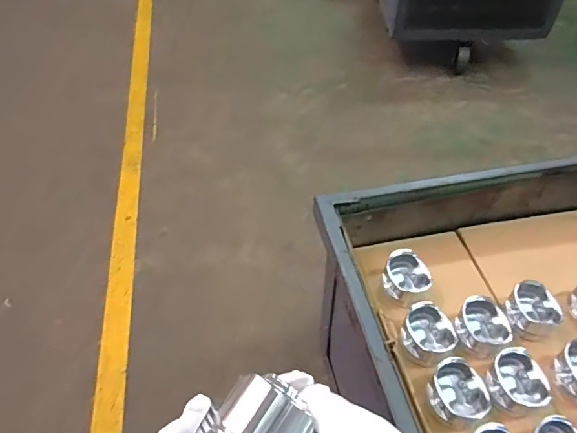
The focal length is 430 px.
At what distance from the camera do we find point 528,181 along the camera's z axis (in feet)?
2.41

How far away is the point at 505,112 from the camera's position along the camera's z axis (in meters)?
1.90

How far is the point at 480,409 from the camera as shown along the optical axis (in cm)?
55.4

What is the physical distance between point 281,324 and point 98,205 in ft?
3.52

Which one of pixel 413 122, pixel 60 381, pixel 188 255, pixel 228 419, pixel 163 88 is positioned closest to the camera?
pixel 228 419

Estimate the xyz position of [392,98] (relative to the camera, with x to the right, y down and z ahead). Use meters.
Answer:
(0.499, -0.566, 2.053)

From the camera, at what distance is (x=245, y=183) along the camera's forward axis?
1637 millimetres

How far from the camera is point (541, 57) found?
2.02 meters

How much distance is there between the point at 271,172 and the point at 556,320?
1.17 metres

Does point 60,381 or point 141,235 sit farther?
point 141,235

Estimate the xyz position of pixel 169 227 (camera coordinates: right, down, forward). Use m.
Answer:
(-0.415, 0.036, 1.533)

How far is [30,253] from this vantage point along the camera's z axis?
132.1cm

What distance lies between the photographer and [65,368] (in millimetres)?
1238

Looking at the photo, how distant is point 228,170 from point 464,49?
128.2 cm

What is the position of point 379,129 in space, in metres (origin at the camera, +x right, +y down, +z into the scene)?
(0.374, -0.357, 1.758)

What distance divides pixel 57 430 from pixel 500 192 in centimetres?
126.0

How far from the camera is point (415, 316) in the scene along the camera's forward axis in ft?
2.13

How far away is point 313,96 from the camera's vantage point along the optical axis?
1938 mm

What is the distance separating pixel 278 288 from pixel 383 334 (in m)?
0.90

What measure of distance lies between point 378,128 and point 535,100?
0.77 metres

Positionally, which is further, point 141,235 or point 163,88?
point 163,88

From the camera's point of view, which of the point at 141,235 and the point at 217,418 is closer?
the point at 217,418

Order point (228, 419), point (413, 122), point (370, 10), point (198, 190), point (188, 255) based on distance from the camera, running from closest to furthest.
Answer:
point (228, 419), point (188, 255), point (198, 190), point (413, 122), point (370, 10)
